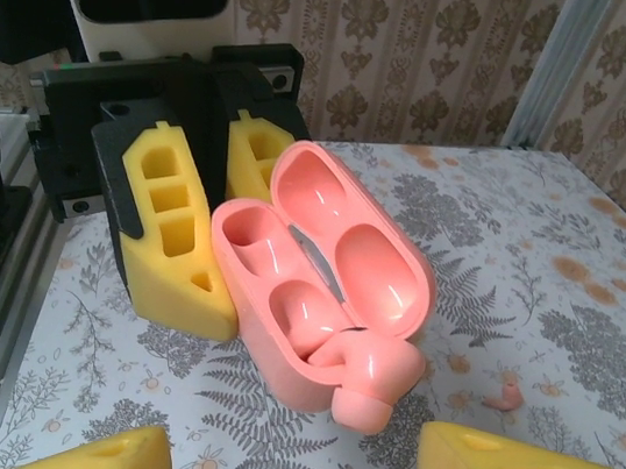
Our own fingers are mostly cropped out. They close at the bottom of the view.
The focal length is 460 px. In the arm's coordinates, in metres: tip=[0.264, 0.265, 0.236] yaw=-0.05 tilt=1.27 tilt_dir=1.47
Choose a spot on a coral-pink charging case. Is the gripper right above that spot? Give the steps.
Coral-pink charging case: pixel (328, 348)
Spot straight below the gripper: below the picture
Error right in the picture ≈ 0.008 m
Error up in the picture ≈ 0.021 m
Picture right, in the arm's axes = (cos(yaw), sin(yaw)) = (cos(-0.05), sin(-0.05)) = (0.999, -0.050)
Picture up, in the arm's axes = (-sin(yaw), cos(yaw)) = (0.050, 0.999)
Move = error right × picture right + error up × picture up = 0.008 × (0.999, -0.050) + 0.021 × (0.050, 0.999) = (0.009, 0.021) m
Target = tip + move = (0.264, 0.265) + (0.009, 0.021) = (0.273, 0.286) m
Length of the move = √(0.009² + 0.021²) = 0.023 m
Lined up (within 0.02 m)? 0.023 ≥ 0.02, so no
